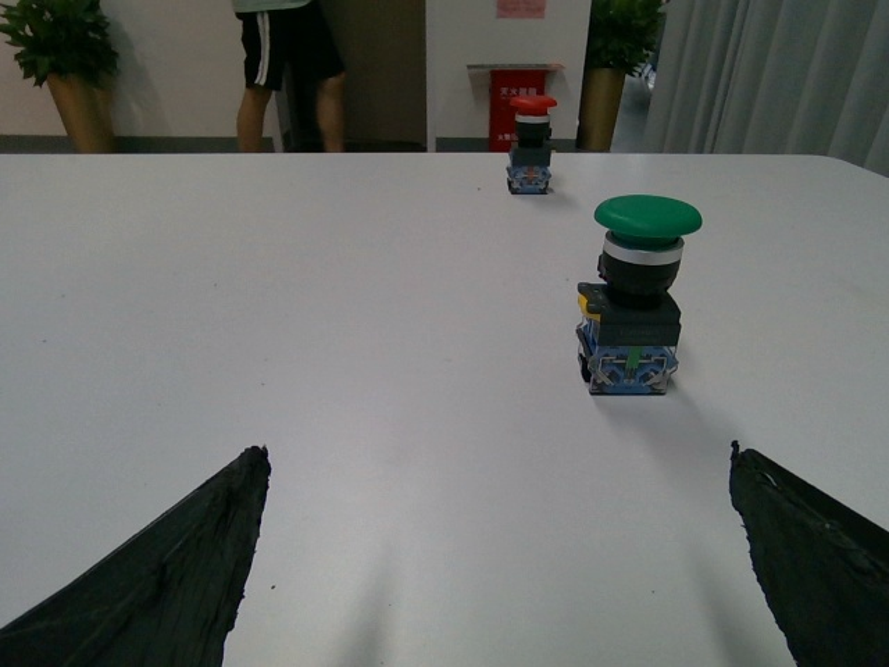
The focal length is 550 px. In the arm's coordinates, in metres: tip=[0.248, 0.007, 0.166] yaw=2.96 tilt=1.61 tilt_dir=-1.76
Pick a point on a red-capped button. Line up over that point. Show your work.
Red-capped button: at (529, 143)
Going straight down, the gripper lands: below the image
Error right in the image ≈ 0.063 m
Error up in the image ≈ 0.409 m
Image right, in the arm's axes = (cos(yaw), sin(yaw)) = (cos(2.96), sin(2.96)) = (-0.984, 0.181)
Image up, in the arm's axes = (-sin(yaw), cos(yaw)) = (-0.181, -0.984)
Move = error right × image right + error up × image up = 0.063 × (-0.984, 0.181) + 0.409 × (-0.181, -0.984) = (-0.136, -0.391) m
Target = tip + move = (0.248, 0.007) + (-0.136, -0.391) = (0.112, -0.384) m
Distance to move = √((-0.136)² + (-0.391)²) = 0.414 m
Already lined up (within 0.02 m)? 0.414 ≥ 0.02, so no
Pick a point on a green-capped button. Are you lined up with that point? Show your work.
Green-capped button: at (635, 299)
Going straight down, the gripper lands: below the image
Error right in the image ≈ 0.067 m
Error up in the image ≈ 0.123 m
Image right, in the arm's axes = (cos(yaw), sin(yaw)) = (cos(2.96), sin(2.96)) = (-0.984, 0.181)
Image up, in the arm's axes = (-sin(yaw), cos(yaw)) = (-0.181, -0.984)
Move = error right × image right + error up × image up = 0.067 × (-0.984, 0.181) + 0.123 × (-0.181, -0.984) = (-0.088, -0.109) m
Target = tip + move = (0.248, 0.007) + (-0.088, -0.109) = (0.160, -0.102) m
Distance to move = √((-0.088)² + (-0.109)²) = 0.140 m
Lined up (within 0.02 m)? 0.140 ≥ 0.02, so no
